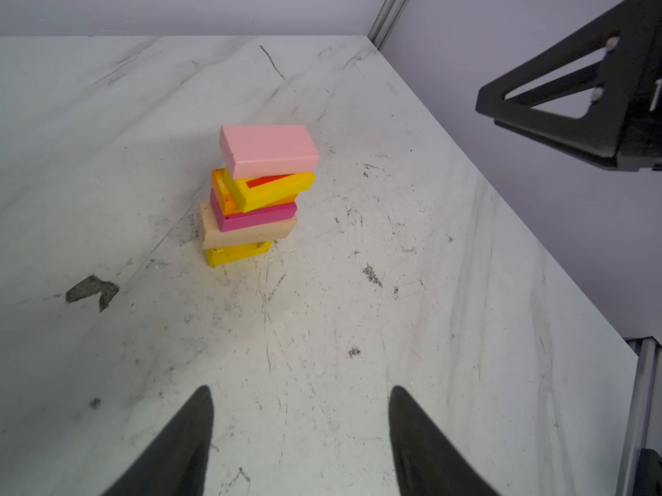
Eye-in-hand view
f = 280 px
Report the point-to-point distance between the surface at column 563, row 230 and the surface at column 352, row 106.

I'd say 17 in.

is the surface at column 563, row 230 behind the surface at column 352, row 106 depth-wise
Return a boolean.

true

Let me know the depth of the surface at column 291, row 303.

Maybe 10 in.

